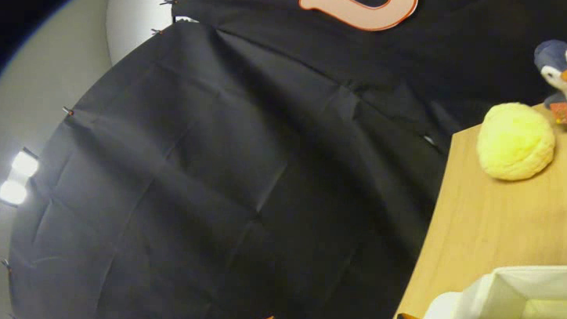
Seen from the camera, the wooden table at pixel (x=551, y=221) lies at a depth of 0.224 m.
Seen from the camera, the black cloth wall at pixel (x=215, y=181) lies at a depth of 0.828 m.
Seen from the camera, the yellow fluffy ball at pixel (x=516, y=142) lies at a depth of 0.296 m.
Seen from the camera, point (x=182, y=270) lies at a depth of 0.706 m.
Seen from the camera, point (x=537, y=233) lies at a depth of 0.239 m.
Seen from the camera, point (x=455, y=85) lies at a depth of 0.637 m.
